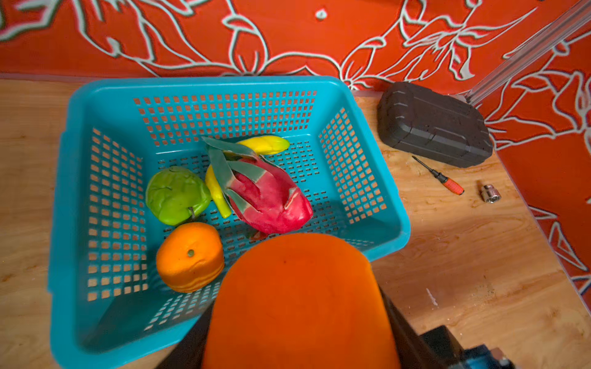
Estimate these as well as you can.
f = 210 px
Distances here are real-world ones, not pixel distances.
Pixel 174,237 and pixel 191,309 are 19.0 cm apart.
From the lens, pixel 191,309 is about 7.9 cm away.
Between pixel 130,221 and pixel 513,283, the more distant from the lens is pixel 513,283.
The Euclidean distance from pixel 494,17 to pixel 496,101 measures 27.5 cm.
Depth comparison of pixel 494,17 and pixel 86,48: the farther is pixel 494,17.
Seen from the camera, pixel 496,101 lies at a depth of 61.8 cm.
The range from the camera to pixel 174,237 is 23.7 cm.
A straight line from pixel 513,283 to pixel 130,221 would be 65.9 cm long.
